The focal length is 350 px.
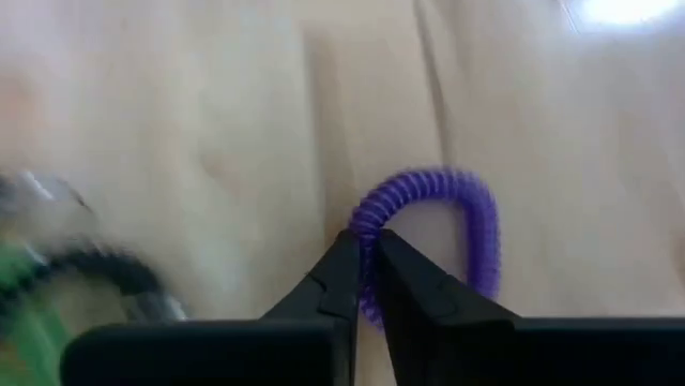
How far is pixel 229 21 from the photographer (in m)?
0.13

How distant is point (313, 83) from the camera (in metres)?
0.13

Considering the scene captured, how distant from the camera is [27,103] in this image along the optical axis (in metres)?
0.12

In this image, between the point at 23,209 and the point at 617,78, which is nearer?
the point at 23,209

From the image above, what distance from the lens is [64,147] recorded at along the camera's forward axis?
0.12 meters

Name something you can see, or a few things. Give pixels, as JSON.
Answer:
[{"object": "purple elastic ring", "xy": [470, 214]}]

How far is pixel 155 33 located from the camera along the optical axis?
0.13m

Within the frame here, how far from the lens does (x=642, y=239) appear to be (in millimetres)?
133

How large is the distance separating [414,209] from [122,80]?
0.373ft

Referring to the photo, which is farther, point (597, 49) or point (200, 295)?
point (597, 49)

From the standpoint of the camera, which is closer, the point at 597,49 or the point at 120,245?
the point at 120,245

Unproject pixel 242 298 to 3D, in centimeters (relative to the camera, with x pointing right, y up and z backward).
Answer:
(-3.2, -3.5, -11.3)

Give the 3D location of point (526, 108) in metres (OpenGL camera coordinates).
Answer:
(0.073, 0.032, -0.137)

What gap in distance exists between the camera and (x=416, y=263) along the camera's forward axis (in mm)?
81

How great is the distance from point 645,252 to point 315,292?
0.14m

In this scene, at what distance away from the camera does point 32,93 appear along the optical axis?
120mm

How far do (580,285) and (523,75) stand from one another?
0.273 feet

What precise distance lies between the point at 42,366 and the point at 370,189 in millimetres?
111
